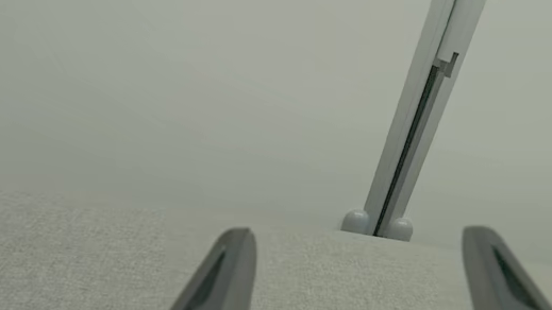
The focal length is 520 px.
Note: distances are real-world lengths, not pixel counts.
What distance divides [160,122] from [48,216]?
0.35 metres

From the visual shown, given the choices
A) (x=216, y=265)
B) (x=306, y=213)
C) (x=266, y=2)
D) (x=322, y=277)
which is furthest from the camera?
(x=306, y=213)

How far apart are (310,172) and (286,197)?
5.2 centimetres

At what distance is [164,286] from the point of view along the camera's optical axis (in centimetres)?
32.0

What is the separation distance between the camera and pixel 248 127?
2.396ft

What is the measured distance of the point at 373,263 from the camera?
401 mm

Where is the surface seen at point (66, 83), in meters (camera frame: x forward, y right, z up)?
(0.706, -0.254, 0.086)

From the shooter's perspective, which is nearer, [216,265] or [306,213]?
[216,265]

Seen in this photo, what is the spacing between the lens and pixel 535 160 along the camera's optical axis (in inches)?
29.67

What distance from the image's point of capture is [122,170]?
2.463ft

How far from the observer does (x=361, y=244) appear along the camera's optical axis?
1.444ft

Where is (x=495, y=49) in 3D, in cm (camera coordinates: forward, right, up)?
(69.6, 30.2, 14.8)

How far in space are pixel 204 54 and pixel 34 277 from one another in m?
0.43

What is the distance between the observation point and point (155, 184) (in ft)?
2.48

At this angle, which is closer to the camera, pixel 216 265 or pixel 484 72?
pixel 216 265

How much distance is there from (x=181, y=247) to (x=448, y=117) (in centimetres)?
49.3

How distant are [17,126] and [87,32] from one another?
0.16m

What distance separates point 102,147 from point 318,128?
285 millimetres

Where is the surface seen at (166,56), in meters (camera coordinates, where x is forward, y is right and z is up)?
(0.695, -0.132, 0.120)

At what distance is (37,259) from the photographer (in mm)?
327

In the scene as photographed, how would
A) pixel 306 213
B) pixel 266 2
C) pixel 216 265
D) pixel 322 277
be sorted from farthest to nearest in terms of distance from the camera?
pixel 306 213
pixel 266 2
pixel 322 277
pixel 216 265

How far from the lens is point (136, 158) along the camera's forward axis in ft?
2.44
